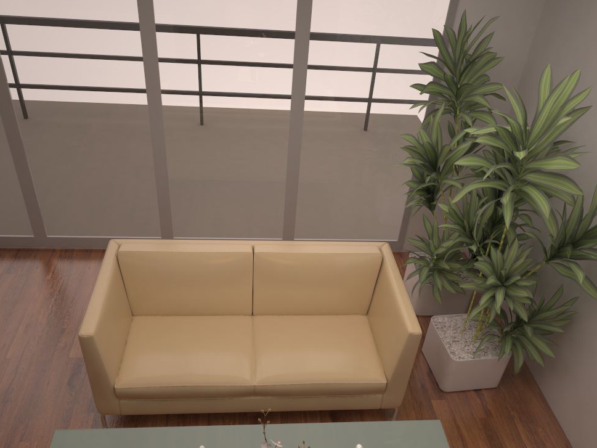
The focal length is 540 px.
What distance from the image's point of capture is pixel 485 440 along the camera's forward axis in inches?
127

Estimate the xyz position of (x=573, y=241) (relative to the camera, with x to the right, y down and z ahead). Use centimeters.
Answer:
(142, 9, 281)

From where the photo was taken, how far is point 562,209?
3.49 m

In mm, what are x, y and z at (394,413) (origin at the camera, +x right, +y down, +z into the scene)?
(595, 1172, 3266)

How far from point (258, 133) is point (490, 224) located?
1.82 metres

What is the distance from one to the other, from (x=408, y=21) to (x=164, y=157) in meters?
1.99

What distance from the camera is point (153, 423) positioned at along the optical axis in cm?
317

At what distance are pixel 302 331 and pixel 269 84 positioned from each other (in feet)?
5.85

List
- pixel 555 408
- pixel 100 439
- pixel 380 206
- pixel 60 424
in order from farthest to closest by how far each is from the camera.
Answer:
pixel 380 206
pixel 555 408
pixel 60 424
pixel 100 439

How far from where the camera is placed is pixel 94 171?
4221 mm

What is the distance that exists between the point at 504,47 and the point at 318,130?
1426mm

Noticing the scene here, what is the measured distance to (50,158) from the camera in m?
4.13

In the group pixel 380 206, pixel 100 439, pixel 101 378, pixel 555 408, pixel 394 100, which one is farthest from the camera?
pixel 380 206

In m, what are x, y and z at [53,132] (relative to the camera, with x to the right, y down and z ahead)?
(-1.77, -0.66, 4.03)

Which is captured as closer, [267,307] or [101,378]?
[101,378]

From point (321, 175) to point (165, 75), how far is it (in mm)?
1375

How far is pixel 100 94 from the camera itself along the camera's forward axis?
392cm

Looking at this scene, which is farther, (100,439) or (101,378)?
(101,378)

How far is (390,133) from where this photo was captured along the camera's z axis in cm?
426

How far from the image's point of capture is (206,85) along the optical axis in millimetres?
3945

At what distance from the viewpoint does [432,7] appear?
149 inches

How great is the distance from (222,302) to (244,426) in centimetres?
99
